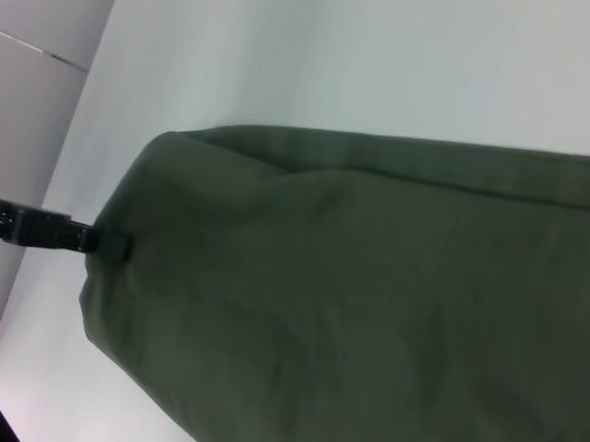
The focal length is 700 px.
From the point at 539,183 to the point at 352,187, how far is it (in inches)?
4.68

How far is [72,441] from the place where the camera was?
1.963 ft

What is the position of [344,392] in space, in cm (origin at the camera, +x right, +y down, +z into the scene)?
(2.4, 8.4, 34.9)

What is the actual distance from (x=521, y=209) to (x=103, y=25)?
2.483 feet

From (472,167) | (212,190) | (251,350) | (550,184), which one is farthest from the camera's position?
(212,190)

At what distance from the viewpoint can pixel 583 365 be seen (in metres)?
0.27

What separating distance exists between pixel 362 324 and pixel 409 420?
55 millimetres

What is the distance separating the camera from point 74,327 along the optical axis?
66.9 cm

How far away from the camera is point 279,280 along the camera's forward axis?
0.42 meters

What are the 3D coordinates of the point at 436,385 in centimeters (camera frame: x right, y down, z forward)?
(6.2, 7.2, 31.2)

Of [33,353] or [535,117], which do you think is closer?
[535,117]

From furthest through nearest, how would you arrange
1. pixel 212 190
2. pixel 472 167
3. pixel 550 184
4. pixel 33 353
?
pixel 33 353
pixel 212 190
pixel 472 167
pixel 550 184

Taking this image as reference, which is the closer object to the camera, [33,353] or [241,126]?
[241,126]

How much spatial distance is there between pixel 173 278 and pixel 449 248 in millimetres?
246

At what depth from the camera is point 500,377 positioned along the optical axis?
292 mm

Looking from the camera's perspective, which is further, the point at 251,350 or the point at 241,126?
the point at 241,126

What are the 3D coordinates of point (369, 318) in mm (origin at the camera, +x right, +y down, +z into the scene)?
(37, 48, 352)

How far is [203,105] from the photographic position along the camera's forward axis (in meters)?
0.60

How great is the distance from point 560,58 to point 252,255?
215 mm

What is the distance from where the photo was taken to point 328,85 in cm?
45.8

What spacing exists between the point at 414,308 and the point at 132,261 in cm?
30.3

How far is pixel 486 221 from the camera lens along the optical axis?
315 millimetres

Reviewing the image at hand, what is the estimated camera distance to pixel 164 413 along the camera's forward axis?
500 mm
